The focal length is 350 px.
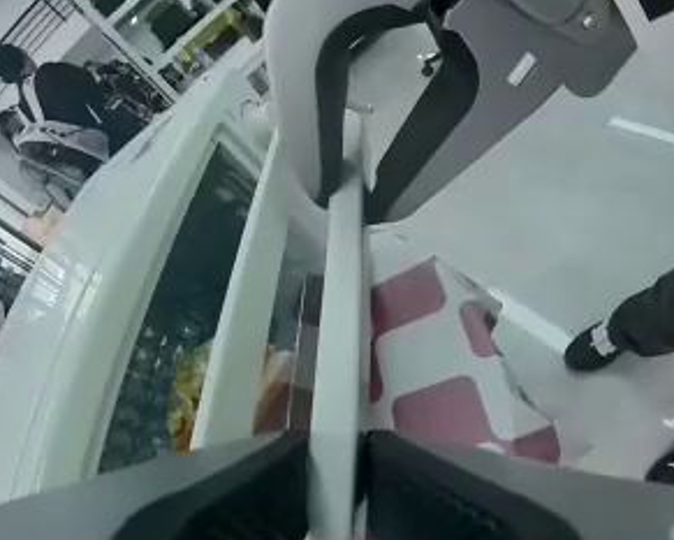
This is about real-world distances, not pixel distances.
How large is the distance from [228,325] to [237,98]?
0.629 feet

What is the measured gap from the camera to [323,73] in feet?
0.353

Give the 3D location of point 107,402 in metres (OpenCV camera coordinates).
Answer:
(-0.093, 0.055, 0.122)

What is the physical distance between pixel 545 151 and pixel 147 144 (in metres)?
1.408

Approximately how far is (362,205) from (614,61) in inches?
4.26

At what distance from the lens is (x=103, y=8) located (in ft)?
5.208

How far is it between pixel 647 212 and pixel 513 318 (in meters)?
0.568

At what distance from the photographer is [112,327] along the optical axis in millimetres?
131

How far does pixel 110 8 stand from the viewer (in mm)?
1606

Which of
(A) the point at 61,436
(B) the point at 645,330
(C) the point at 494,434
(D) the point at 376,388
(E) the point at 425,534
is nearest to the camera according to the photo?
(E) the point at 425,534

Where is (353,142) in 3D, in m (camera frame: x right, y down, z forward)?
(0.008, -0.061, 0.161)

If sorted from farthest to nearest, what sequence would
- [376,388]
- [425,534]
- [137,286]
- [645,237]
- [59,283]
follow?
[645,237], [376,388], [59,283], [137,286], [425,534]

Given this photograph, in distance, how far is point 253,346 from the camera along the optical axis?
147 millimetres

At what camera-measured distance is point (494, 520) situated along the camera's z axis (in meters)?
0.057

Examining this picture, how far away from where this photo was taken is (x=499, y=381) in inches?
11.14

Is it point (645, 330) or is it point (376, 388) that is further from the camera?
point (645, 330)

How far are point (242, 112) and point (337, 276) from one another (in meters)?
0.180

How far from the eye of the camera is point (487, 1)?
8.1 cm

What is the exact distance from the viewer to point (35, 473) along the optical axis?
0.292 ft

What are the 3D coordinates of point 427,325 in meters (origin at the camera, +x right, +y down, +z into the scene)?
(0.091, 0.056, 0.345)

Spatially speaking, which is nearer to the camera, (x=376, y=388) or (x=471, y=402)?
(x=471, y=402)

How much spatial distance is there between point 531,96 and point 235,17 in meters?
2.893

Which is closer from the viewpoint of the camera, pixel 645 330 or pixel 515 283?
pixel 645 330
